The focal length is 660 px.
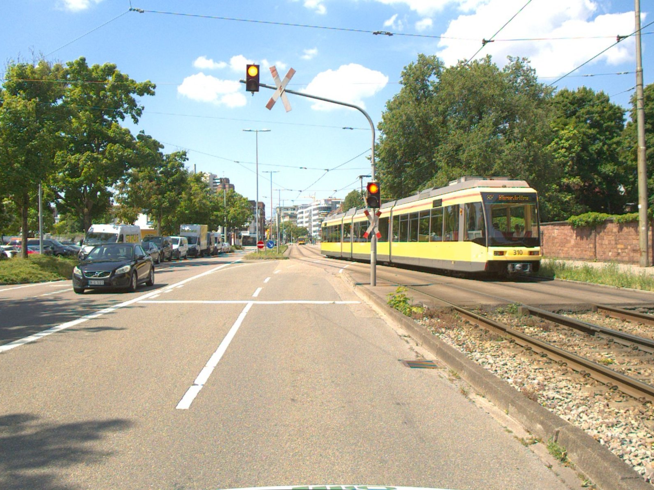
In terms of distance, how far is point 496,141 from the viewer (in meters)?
56.9

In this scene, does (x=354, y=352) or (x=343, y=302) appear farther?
(x=343, y=302)

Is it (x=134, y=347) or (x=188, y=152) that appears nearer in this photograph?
(x=134, y=347)

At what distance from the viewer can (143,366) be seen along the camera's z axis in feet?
26.2

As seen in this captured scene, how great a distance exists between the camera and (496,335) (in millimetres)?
10839

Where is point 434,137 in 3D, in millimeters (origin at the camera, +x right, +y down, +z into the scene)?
(10164, -9720, 62703)

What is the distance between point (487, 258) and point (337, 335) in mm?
11965

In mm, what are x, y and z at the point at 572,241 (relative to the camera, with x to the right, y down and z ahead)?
(12961, -203, 35199)

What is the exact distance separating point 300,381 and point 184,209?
64.9m

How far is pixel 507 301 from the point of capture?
14834 millimetres

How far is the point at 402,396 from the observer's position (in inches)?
260

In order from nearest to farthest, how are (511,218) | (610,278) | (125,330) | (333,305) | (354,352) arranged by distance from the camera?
(354,352) → (125,330) → (333,305) → (610,278) → (511,218)

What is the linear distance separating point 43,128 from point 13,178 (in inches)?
133

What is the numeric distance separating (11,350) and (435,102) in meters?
56.8

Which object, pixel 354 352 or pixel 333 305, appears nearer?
pixel 354 352

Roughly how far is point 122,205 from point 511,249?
118 ft

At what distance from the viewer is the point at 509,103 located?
60559mm

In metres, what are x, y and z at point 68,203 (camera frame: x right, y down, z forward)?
(-16.25, -2.50, 41.00)

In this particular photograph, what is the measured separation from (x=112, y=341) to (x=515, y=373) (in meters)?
5.83

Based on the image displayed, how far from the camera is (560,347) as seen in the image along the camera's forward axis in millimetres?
8589

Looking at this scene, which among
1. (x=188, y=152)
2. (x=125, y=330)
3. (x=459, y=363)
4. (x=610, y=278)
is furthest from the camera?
(x=188, y=152)

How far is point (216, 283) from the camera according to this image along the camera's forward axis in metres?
23.7

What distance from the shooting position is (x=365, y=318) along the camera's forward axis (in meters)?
13.2
